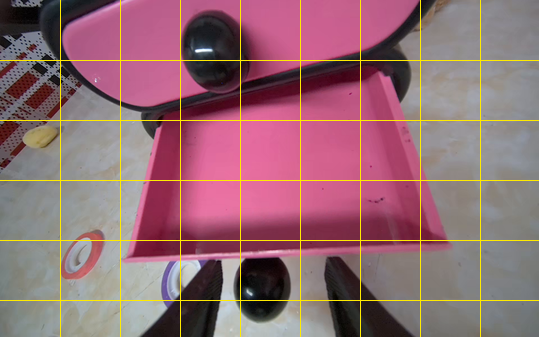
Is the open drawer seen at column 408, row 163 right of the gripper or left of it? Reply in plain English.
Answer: Should be right.
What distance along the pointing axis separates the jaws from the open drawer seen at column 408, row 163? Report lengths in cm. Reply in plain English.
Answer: 2.6 cm or so.
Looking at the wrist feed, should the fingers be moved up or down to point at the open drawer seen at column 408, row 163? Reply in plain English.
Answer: Needs to go up.
